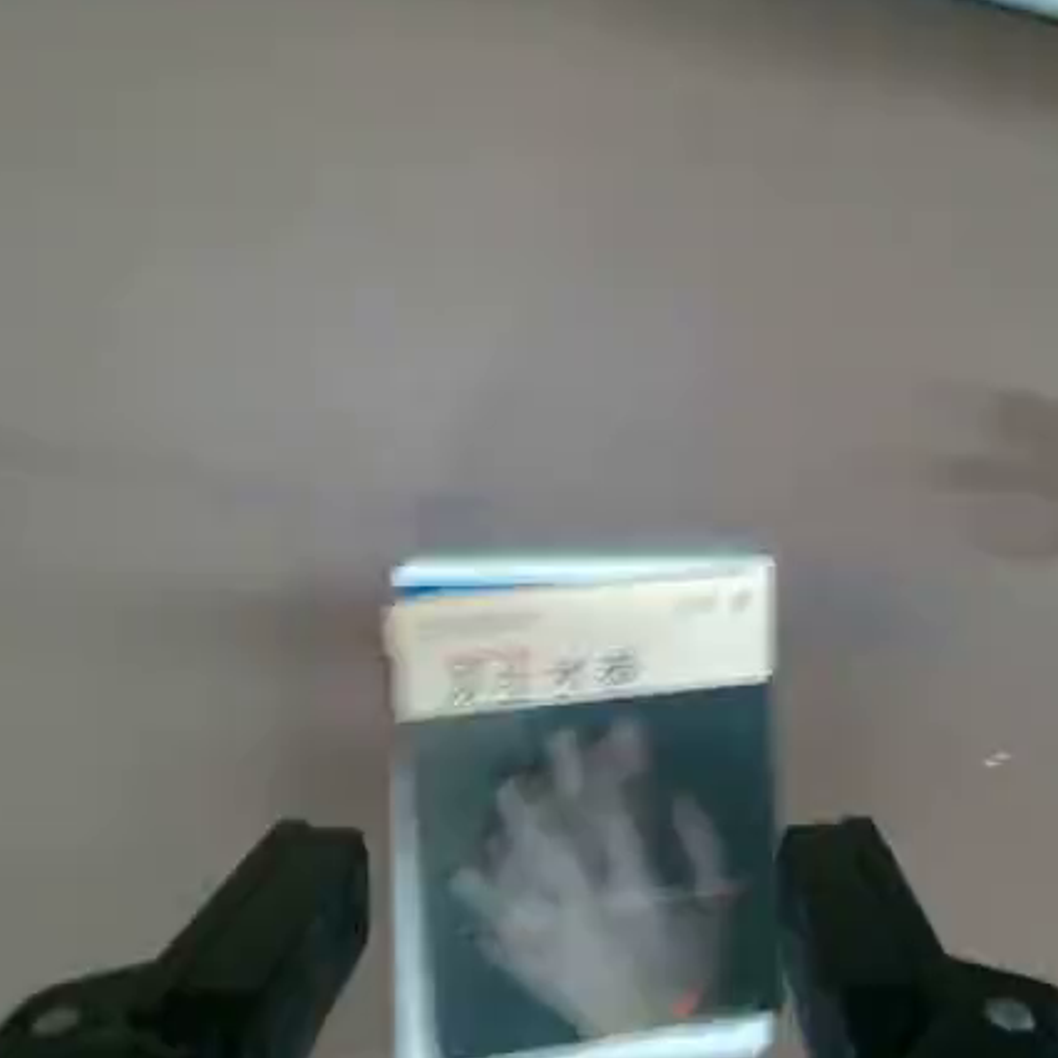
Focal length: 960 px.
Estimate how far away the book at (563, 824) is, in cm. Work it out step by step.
True size: about 17.2 cm
Edges: (393, 827), (775, 822)
Size in the image = sqrt((775 - 393)^2 + (827 - 822)^2) = 382 px
Distance = focal length * true size / size in the image = 960 * 17.2 / 382 = 43.2 cm
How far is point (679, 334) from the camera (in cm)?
48.1
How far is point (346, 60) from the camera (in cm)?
44.2
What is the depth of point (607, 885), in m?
0.428
